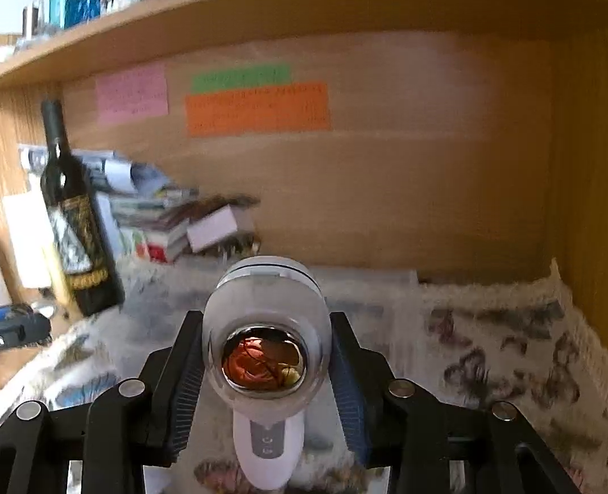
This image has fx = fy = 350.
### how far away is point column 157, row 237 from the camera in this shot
42.5 cm

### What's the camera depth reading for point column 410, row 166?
43.0 cm

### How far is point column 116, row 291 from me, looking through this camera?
42.0 cm

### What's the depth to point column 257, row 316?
10.1 cm

